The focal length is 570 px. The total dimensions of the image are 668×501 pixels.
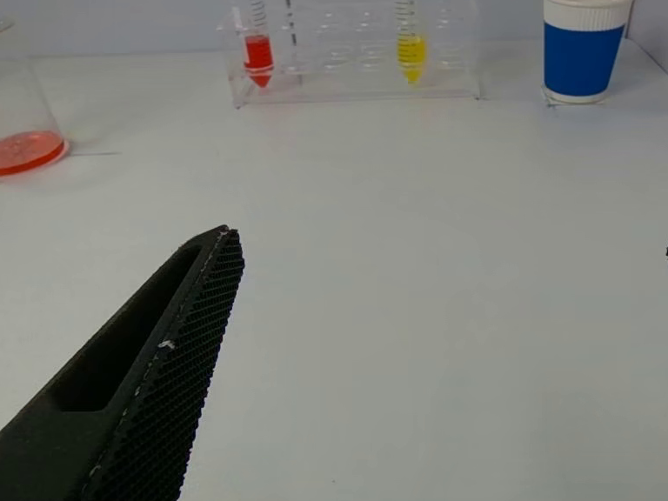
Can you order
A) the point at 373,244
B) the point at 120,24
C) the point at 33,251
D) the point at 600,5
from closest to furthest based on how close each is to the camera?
the point at 373,244 < the point at 33,251 < the point at 600,5 < the point at 120,24

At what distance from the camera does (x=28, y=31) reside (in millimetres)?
738

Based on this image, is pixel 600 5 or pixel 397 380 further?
pixel 600 5

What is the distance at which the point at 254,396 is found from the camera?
0.278 metres

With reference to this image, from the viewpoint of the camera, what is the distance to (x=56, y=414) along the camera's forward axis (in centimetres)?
8.1

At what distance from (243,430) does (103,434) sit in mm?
195

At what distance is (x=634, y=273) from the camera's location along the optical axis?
311 millimetres

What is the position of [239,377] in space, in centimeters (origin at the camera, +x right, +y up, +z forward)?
(-4.6, -6.3, 28.8)

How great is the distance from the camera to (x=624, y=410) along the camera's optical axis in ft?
0.787

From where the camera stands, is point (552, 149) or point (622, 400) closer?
point (622, 400)

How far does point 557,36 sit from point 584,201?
17.7cm

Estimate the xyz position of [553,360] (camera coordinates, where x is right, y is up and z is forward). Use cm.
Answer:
(10.9, -5.5, 26.9)

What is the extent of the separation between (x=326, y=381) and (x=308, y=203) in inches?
6.45

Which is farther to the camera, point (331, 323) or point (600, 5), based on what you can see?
point (600, 5)

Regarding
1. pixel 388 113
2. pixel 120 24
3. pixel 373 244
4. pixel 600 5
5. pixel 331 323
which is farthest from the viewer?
pixel 120 24

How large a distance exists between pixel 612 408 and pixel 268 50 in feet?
1.455

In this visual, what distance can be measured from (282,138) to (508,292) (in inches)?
10.42

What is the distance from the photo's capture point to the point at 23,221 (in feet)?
1.427

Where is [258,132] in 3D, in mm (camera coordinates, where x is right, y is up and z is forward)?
(-64, 103, 515)

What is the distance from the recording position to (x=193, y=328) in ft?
0.335

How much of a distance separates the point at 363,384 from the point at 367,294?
2.61 inches

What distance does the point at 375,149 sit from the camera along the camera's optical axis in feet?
1.539

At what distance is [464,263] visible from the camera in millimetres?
337
